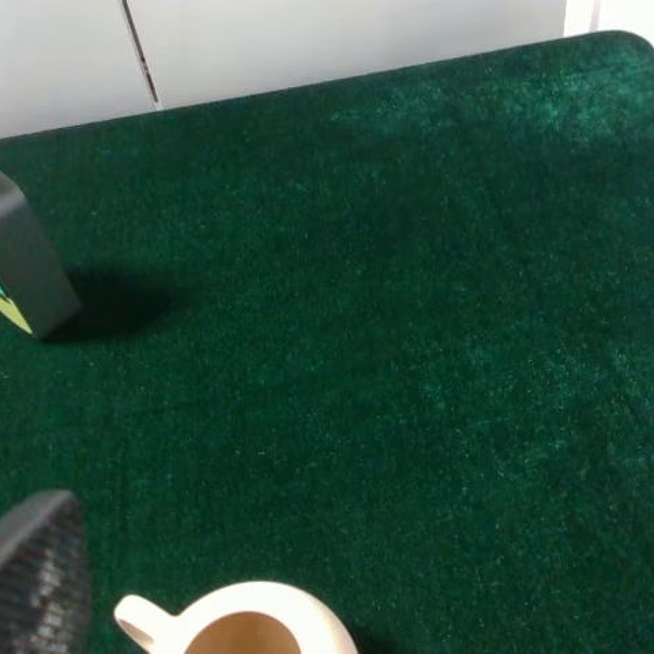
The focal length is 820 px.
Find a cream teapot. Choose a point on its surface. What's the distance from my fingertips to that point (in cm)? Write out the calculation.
Where the fingertips would meet: at (403, 543), depth ≈ 12.0 cm
Cream teapot: at (240, 628), depth ≈ 33.2 cm
Ahead = object depth - fingertip depth = 33.2 - 12.0 = 21.2 cm
Right of the fingertips ≈ -5.7 cm
Down from the fingertips ≈ 8.8 cm
Total distance = √(ahead² + right² + down²) = √(21.2² + (-5.7)² + 8.8²) = 23.7 cm
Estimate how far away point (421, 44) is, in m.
0.709
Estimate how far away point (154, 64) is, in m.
0.683
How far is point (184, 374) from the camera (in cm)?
47.9
